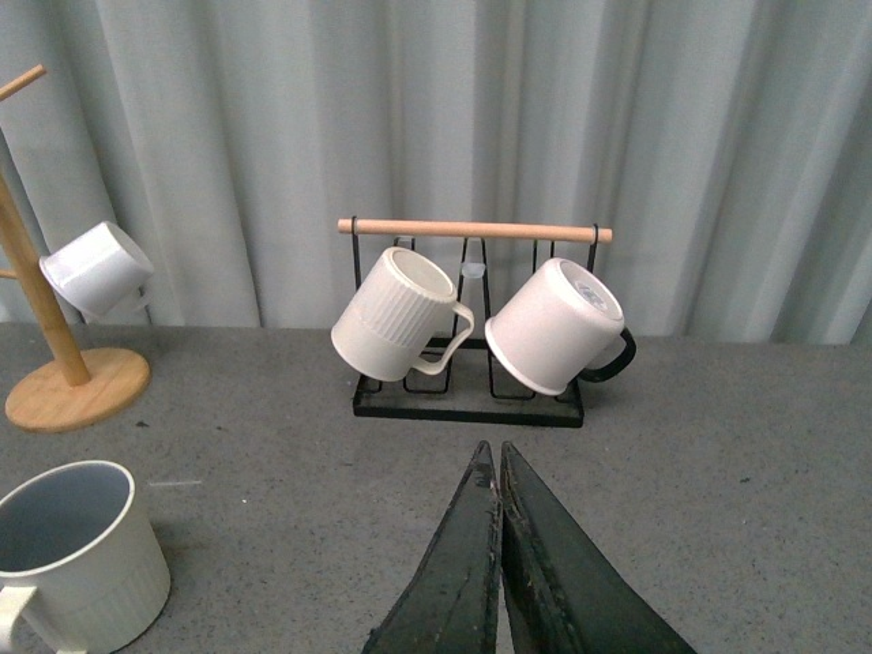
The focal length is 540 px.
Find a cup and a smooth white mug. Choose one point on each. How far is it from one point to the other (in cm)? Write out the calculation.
Cup: at (383, 333), depth: about 46.1 cm
Smooth white mug: at (564, 316), depth: about 43.1 cm
Difference across the image: about 14.7 cm
Depth difference = 46.1 - 43.1 = 3.0 cm
Distance = sqrt(difference across the image^2 + depth difference^2) = sqrt(14.7^2 + 3.0^2) = 15.0 cm
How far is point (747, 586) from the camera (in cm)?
37.8
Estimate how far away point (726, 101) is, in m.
0.52
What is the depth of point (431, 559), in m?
0.07
